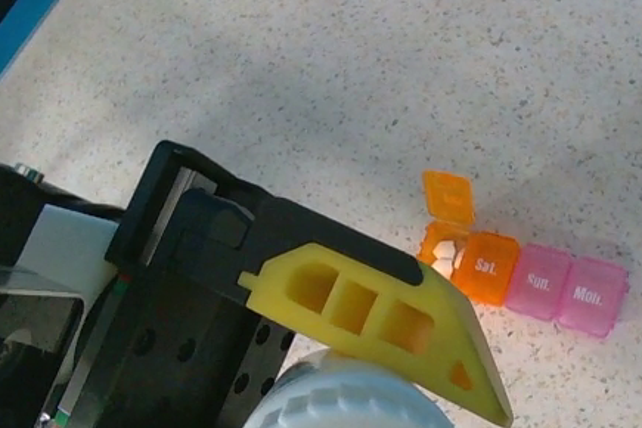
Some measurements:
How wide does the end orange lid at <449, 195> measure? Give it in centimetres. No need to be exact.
3 centimetres

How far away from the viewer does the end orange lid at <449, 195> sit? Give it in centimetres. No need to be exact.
32 centimetres

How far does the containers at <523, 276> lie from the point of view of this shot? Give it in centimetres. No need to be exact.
32 centimetres

